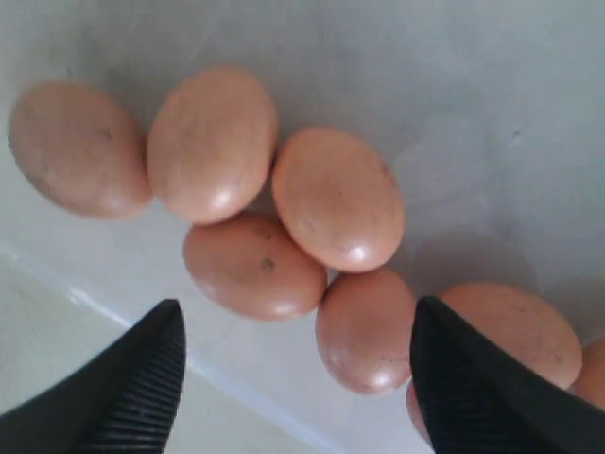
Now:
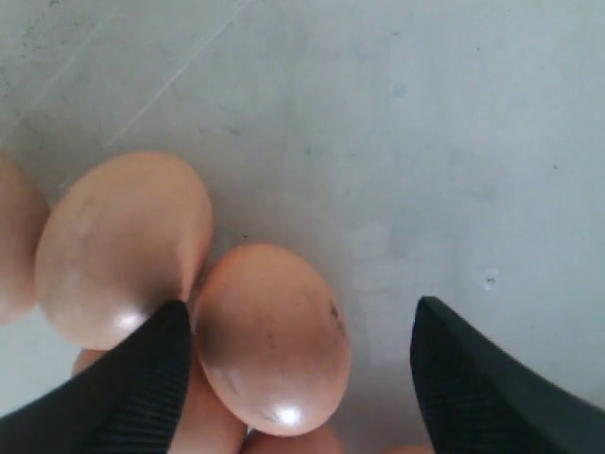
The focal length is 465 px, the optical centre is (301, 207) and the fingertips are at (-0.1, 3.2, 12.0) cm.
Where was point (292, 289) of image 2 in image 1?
[348, 154]
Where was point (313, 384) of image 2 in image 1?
[377, 218]
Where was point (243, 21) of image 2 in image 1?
out of view
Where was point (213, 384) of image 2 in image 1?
[296, 236]
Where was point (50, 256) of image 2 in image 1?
[160, 150]
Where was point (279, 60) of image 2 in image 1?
out of view
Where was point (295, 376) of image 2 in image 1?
[361, 213]
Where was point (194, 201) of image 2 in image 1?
[259, 102]
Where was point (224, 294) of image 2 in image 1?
[295, 164]
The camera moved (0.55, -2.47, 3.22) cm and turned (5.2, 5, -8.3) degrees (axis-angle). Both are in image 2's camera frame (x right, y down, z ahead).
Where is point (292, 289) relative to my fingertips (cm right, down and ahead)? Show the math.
Same point in image 1: (348, 154)
Lens distortion: small
With the camera's turn undone = (348, 154) rotated by (-5.2, -5, 8.3) degrees = (311, 201)
Shift in y = 201 - 289 = -88 px
Pixels from centre = 201 - 207 = -6 px
Depth = (focal length · move down - pixels from centre · move ahead) / shift = (465 · (-2.47) - (-6) · 3.22) / (-88) = (-1148.55 - (-19.32)) / (-88) = -1129.23 / (-88) = 12.8 cm
Right of the camera = (x - centre x) · depth / focal length = (292 - 301) · 12.8 / 465 = -0.2 cm
Down from the camera = (y - centre y) · depth / focal length = (289 - 207) · 12.8 / 465 = 2.3 cm
Offset = (right, down, depth) - fingertips = (-0.2, 2.3, 12.8) - (-0.1, 3.2, 12.0) = (-0.1, -0.9, 0.8) cm
If I closed now, would that point be between the fingertips? maybe
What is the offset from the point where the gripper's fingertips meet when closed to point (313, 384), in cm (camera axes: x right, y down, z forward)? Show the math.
Same point in image 1: (377, 218)
Lens distortion: small
With the camera's turn undone = (377, 218) rotated by (-5.2, -5, 8.3) degrees = (331, 268)
Shift in y = 268 - 384 = -116 px
Pixels from centre = 268 - 207 = 61 px
Depth = (focal length · move down - pixels from centre · move ahead) / shift = (465 · (-2.47) - 61 · 3.22) / (-116) = (-1148.55 - 196.42) / (-116) = -1344.97 / (-116) = 11.6 cm
Right of the camera = (x - centre x) · depth / focal length = (313 - 301) · 11.6 / 465 = 0.3 cm
Down from the camera = (y - centre y) · depth / focal length = (384 - 207) · 11.6 / 465 = 4.4 cm
Offset = (right, down, depth) - fingertips = (0.3, 4.4, 11.6) - (-0.1, 3.2, 12.0) = (0.4, 1.2, -0.4) cm
If I closed now, would that point be between the fingertips? yes
